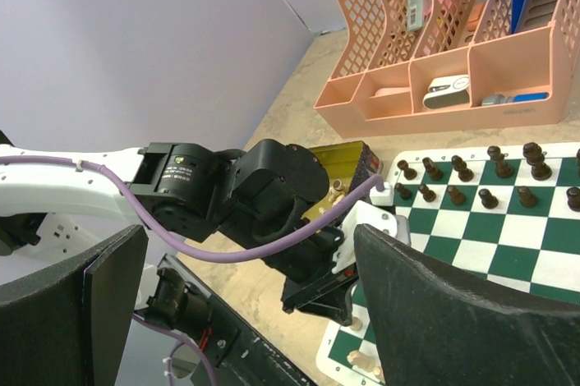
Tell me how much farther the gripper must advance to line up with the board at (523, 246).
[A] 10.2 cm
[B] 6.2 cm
A
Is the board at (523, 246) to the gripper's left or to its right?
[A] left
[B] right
B
